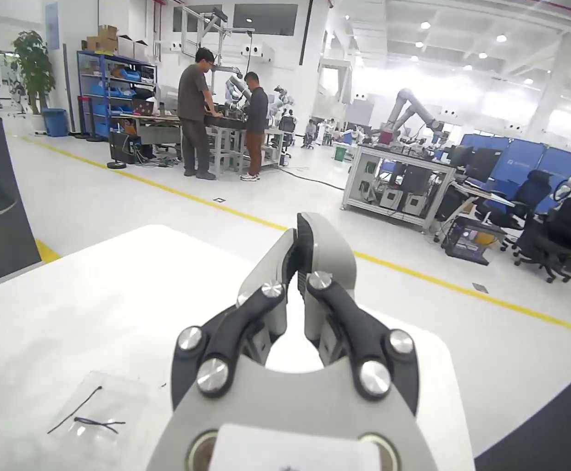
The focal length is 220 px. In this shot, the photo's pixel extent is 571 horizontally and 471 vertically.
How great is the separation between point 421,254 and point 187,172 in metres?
3.456

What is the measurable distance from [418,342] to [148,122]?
15.954ft

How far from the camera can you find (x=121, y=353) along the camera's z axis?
392mm

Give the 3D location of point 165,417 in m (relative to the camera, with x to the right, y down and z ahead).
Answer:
(-0.182, 0.276, 0.323)

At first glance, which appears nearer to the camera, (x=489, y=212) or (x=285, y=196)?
(x=489, y=212)

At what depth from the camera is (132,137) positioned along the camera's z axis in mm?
3518

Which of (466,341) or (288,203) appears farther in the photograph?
(288,203)

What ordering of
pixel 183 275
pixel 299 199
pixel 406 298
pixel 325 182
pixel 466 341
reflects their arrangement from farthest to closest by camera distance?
pixel 325 182
pixel 299 199
pixel 406 298
pixel 466 341
pixel 183 275

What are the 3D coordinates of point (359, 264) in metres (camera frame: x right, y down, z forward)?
(0.721, 0.265, 2.101)

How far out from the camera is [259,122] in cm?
342.2

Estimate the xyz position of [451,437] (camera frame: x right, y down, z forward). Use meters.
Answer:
(0.287, 0.350, 0.354)

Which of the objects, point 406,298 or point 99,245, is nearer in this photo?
point 99,245

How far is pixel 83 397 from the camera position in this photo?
0.317 metres

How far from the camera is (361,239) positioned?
2546 millimetres

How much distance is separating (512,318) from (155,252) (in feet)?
8.561

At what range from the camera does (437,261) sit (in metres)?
2.383

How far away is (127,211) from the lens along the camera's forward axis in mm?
2213

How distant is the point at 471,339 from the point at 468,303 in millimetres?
450

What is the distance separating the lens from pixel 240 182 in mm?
3614

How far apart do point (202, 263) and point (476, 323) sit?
2.049 m

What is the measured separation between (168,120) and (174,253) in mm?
4024

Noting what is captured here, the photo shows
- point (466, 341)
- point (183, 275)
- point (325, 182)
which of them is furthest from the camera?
point (325, 182)

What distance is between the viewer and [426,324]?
1.554 metres
